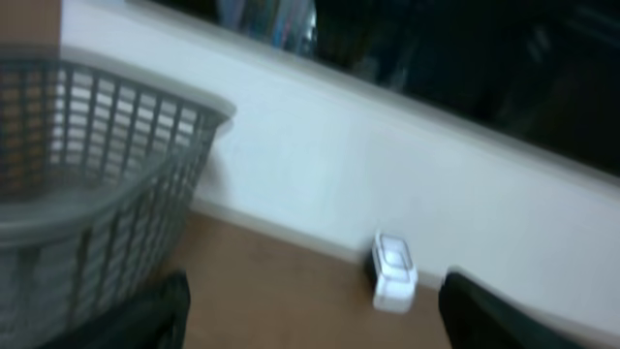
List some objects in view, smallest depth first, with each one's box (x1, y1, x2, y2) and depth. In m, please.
1. gray plastic basket: [0, 48, 233, 348]; 0.557 m
2. white small box: [367, 233, 418, 313]; 0.650 m

